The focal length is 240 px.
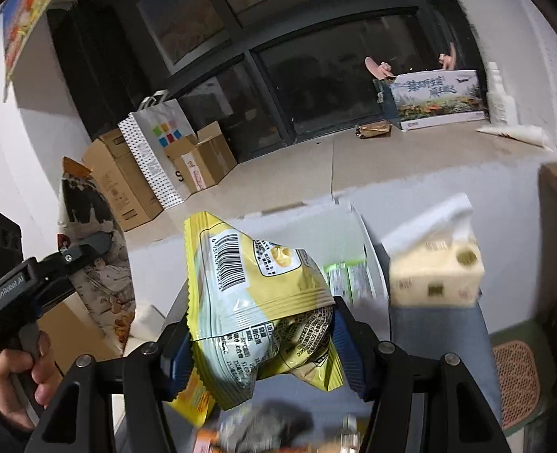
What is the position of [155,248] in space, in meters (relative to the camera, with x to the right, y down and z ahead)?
(-0.345, 0.059, 0.601)

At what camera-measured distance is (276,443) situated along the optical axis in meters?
0.156

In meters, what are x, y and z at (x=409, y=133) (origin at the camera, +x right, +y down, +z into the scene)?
(0.354, -0.253, 0.536)

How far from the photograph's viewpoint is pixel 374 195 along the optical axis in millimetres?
384

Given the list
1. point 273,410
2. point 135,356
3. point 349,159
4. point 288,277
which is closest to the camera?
point 135,356

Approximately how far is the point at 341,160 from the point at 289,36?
1.887 feet

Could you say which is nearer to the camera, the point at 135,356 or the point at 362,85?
the point at 135,356

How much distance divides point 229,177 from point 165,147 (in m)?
0.274

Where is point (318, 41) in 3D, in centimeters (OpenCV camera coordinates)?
(15.7, -68.5, 67.5)

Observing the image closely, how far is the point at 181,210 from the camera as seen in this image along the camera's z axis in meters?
0.738

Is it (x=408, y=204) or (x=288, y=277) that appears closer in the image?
(x=288, y=277)

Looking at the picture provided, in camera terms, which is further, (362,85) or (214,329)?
(362,85)

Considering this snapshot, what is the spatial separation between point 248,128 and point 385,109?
21.84 inches

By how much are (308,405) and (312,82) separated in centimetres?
94.6

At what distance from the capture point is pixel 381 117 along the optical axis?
75.7 centimetres

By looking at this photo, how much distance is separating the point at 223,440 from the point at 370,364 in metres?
0.229

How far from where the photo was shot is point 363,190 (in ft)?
1.267

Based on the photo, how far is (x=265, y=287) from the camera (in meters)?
0.086

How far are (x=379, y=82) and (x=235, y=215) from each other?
0.601 metres

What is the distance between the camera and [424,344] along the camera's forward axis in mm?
238

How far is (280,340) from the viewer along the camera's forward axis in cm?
8.7

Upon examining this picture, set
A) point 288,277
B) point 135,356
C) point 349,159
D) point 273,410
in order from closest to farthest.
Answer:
point 135,356 < point 288,277 < point 273,410 < point 349,159

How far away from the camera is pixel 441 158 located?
36.2 cm
